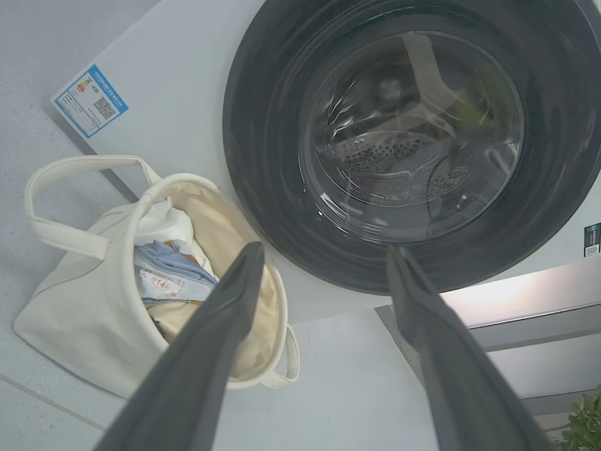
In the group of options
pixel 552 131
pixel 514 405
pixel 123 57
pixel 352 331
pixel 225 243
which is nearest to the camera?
pixel 514 405

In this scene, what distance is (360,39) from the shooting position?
341 mm

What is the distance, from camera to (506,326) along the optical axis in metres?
1.723

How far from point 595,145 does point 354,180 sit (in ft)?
1.003

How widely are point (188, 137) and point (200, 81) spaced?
87mm

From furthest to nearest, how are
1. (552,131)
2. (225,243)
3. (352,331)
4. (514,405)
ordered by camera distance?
(352,331)
(225,243)
(552,131)
(514,405)

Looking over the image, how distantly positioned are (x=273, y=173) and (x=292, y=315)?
1.226 feet

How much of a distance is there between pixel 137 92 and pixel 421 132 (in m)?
0.393

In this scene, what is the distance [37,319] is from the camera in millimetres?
365

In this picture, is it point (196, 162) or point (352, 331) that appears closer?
point (196, 162)

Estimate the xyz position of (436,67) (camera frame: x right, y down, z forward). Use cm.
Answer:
(16.4, -19.2, 35.9)

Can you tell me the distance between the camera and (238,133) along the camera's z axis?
406 millimetres

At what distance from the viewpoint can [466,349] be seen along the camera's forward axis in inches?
2.63

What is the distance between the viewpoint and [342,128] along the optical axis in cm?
44.0

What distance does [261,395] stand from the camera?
0.715 meters

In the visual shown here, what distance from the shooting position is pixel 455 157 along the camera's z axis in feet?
1.381

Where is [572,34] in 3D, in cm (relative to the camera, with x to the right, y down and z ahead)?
(26.0, -18.5, 26.0)

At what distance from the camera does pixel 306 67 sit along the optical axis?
36.3 cm

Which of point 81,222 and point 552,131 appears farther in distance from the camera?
point 81,222

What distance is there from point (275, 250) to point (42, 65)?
480mm

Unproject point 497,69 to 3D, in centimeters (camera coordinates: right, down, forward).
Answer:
(22.8, -18.2, 33.3)

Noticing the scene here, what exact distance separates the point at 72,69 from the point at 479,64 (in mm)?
644

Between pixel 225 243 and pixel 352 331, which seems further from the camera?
pixel 352 331
